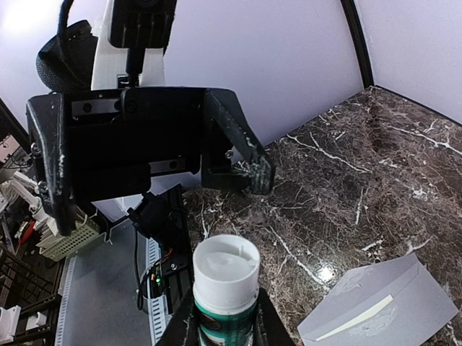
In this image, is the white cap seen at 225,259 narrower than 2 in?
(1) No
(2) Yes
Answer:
2
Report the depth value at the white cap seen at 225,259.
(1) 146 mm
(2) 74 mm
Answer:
2
